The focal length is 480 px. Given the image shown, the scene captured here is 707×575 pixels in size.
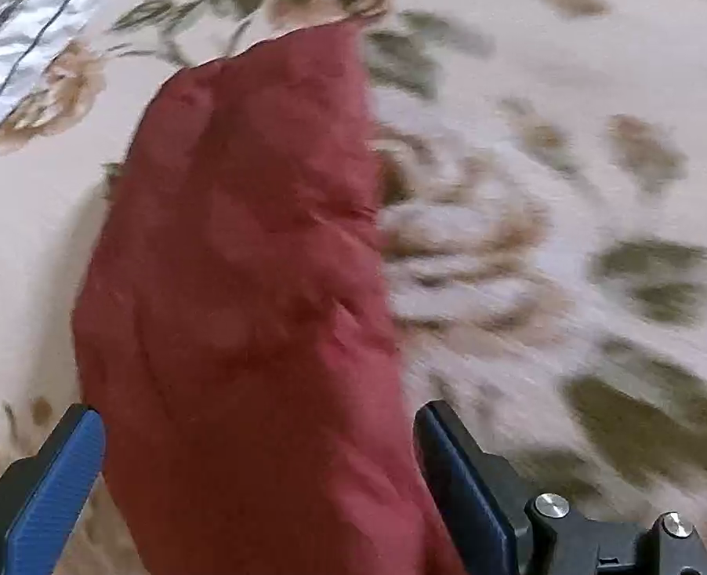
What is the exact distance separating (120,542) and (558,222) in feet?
0.734

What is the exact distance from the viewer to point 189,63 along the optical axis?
28.4cm

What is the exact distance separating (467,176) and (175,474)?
0.172m

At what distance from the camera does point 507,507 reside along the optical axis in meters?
0.081

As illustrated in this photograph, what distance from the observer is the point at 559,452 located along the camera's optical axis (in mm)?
167

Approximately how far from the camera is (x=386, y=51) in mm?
259

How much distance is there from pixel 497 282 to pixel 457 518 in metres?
0.119

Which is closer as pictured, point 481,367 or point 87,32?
point 481,367

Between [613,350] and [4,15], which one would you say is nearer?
[613,350]

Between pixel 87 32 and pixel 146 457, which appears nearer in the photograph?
pixel 146 457

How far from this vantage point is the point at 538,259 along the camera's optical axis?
196mm

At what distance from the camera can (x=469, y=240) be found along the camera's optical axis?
0.204 meters

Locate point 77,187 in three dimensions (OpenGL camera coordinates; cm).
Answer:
(-16.3, 6.0, -26.0)

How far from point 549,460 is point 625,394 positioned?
0.127 feet

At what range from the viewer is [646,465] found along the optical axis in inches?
6.15

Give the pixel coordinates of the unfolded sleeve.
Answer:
[251,230]

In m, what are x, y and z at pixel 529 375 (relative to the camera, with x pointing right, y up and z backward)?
(0.068, -0.033, -0.180)

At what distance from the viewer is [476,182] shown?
217 millimetres
